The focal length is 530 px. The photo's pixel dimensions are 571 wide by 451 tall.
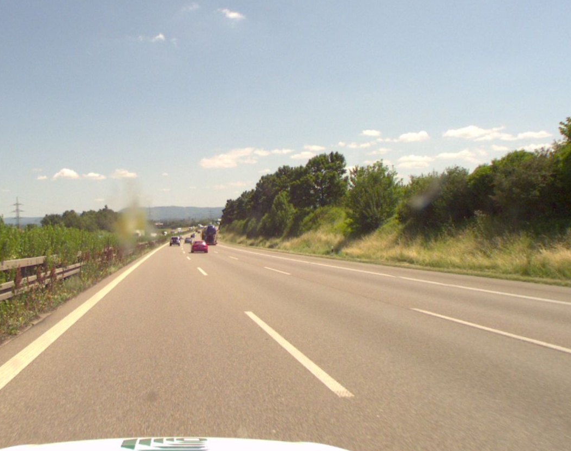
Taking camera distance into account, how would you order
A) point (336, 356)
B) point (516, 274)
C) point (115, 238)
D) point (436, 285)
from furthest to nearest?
point (115, 238)
point (516, 274)
point (436, 285)
point (336, 356)

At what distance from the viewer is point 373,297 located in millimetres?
14606

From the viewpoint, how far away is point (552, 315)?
39.2ft

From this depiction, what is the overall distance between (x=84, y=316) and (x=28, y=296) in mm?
1683

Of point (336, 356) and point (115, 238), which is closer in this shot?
point (336, 356)

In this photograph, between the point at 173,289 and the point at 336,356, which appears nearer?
the point at 336,356

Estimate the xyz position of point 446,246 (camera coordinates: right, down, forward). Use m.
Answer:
(9.13, 1.29, 35.26)

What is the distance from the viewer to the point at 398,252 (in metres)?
37.3

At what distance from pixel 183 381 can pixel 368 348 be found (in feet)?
10.1

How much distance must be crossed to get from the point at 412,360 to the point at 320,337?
169cm

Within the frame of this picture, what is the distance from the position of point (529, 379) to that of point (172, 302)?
8194 mm

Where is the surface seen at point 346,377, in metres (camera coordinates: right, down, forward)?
(0.59, 1.62, 6.00)

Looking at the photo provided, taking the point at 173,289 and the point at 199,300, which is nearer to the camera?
the point at 199,300

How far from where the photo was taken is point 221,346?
24.3ft

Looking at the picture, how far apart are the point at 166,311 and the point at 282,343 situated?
394cm

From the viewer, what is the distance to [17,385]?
4963 mm

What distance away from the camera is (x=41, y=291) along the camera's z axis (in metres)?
9.99

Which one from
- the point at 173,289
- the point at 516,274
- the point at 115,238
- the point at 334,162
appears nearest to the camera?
the point at 173,289

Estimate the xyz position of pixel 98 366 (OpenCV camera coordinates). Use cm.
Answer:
(-224, 168, 597)

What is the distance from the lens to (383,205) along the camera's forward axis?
167ft

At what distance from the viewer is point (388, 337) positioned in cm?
873

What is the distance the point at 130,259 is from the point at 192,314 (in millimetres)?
26387

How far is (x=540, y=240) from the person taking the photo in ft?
90.6
